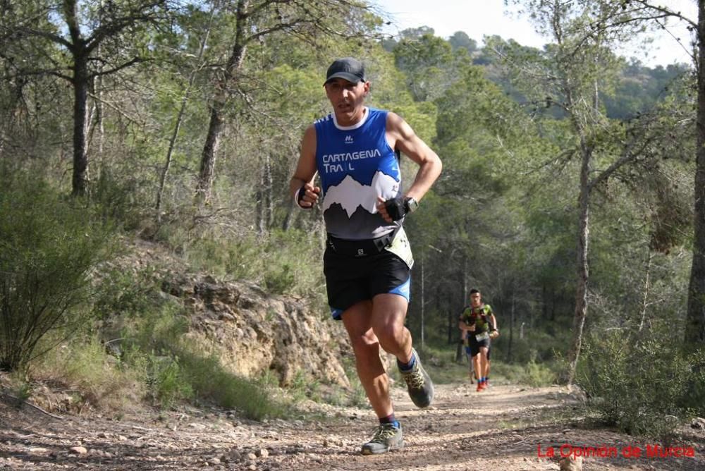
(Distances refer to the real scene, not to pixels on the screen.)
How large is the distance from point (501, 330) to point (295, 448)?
43351 millimetres

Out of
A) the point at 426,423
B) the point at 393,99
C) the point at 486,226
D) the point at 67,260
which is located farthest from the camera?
the point at 486,226

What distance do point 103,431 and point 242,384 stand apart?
2651 mm

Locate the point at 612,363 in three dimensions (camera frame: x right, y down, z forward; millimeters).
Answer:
(1926, 946, 5676)

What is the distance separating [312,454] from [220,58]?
8.44 meters

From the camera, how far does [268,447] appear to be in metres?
5.02

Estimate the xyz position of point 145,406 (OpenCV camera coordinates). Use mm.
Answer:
(-1743, 1440, 6465)

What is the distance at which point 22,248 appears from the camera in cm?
565

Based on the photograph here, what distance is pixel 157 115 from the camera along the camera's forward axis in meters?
12.7

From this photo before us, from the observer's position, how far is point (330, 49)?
12.1m

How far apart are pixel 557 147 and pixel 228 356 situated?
1157 cm

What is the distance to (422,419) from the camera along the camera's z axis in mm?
8664

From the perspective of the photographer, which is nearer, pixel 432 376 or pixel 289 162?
pixel 289 162

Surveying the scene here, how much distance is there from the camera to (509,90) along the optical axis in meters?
19.6

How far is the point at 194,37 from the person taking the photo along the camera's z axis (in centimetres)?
1080

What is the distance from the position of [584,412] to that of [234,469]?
296cm

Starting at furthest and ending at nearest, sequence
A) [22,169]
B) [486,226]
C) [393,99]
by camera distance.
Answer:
1. [486,226]
2. [393,99]
3. [22,169]

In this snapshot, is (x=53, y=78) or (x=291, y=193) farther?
(x=53, y=78)

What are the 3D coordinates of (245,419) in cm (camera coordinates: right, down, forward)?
(-101, 175, 729)

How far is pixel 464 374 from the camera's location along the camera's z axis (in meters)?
30.2

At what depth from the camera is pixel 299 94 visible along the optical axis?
14.5m

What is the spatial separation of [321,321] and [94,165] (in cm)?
432

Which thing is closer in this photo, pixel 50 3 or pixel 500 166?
pixel 50 3
